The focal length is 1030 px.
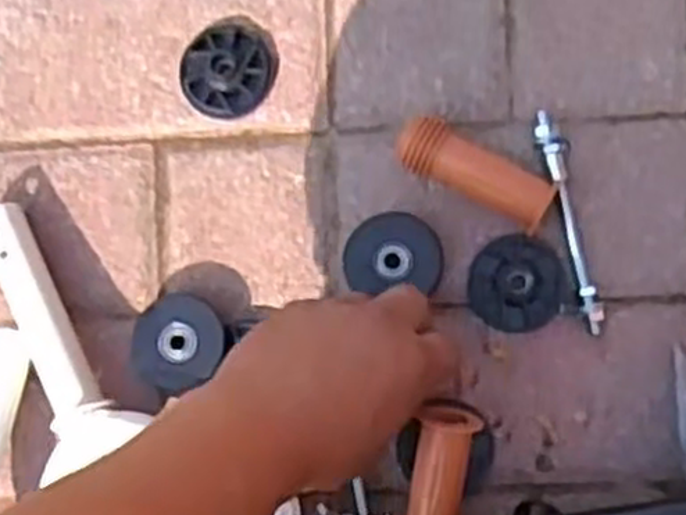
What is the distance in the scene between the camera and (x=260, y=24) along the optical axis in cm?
58.3

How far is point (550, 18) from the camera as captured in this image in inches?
22.99

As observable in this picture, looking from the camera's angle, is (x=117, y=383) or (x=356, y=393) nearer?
(x=356, y=393)

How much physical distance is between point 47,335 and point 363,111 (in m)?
0.21

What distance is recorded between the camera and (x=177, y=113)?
1.901 feet

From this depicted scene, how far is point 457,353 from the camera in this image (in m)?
0.56

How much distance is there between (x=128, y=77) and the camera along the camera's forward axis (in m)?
0.58

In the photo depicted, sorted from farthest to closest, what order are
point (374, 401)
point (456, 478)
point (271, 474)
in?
point (456, 478) > point (374, 401) > point (271, 474)

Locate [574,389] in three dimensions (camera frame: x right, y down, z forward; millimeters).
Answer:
(124, 71, 551)

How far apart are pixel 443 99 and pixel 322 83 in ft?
0.22

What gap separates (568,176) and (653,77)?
0.237 feet

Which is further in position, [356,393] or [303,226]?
[303,226]

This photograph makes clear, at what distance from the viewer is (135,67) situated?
22.91 inches

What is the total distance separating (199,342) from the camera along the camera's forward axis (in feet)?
1.79

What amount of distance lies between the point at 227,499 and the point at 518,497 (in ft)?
0.74

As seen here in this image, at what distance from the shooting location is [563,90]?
22.68 inches

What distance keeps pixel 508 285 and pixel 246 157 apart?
0.527 feet

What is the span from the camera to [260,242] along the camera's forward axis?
570mm

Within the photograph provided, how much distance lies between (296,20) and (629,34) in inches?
7.23

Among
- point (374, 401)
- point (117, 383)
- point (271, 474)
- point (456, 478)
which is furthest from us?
point (117, 383)

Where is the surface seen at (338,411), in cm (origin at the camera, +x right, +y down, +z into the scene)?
(-0.2, 6.6, 43.6)

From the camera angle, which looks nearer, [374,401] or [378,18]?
[374,401]

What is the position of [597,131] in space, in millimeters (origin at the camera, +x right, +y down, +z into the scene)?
(139, -69, 572)
